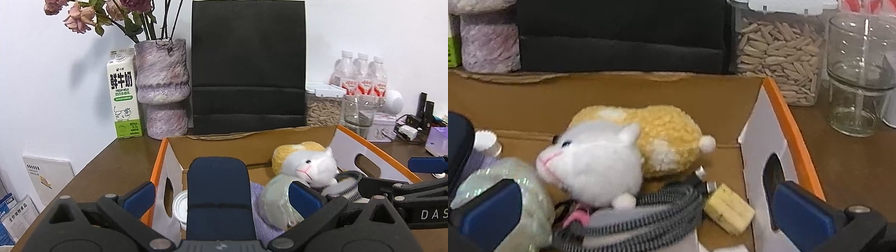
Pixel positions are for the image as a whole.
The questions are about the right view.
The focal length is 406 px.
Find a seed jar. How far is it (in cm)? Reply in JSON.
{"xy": [779, 39], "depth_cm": 40.6}
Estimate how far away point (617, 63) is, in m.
0.46
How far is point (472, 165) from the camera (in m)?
0.27
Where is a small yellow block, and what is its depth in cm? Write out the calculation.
Position in the image: (730, 206)
Edge pixels: (718, 224), (740, 197)
Apparent span = √((740 - 718)² + (224 - 197)²) = 35 px
True span ≈ 2.3 cm
Depth = focal length × true span / apparent span = 406 × 2.3 / 35 = 26.7 cm
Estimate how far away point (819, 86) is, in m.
0.42
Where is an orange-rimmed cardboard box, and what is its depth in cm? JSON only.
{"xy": [804, 152], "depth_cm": 22.1}
